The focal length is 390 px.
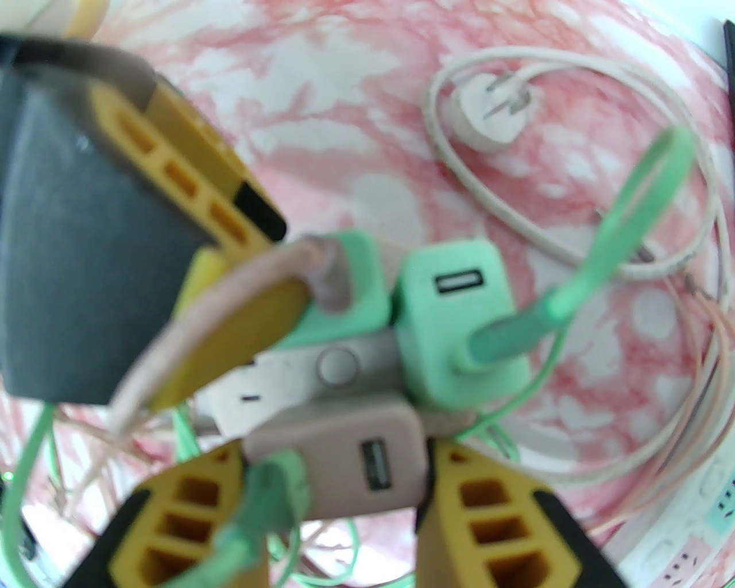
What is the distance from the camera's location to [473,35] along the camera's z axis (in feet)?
0.60

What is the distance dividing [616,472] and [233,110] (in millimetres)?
290

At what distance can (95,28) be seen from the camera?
35.6 centimetres

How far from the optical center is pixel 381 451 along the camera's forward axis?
7.5cm

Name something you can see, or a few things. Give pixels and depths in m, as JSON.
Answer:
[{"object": "pink plug", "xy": [339, 454], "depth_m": 0.074}]

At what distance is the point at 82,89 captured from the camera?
0.146ft

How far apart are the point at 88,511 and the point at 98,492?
0.03 meters

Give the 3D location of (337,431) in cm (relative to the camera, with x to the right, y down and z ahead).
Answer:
(-0.1, 3.1, 7.5)

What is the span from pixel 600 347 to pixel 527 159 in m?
0.09

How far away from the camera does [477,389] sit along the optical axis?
78 mm

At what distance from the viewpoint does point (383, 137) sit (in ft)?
0.60

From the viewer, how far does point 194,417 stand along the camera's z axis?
0.583ft

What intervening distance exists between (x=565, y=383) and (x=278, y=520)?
0.435ft

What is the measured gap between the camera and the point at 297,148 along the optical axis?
0.20 m

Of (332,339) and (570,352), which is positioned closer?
(332,339)

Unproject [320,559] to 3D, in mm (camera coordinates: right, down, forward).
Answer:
(-11, 138, 149)

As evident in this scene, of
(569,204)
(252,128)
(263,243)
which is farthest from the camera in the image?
(252,128)

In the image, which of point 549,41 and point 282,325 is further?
point 549,41
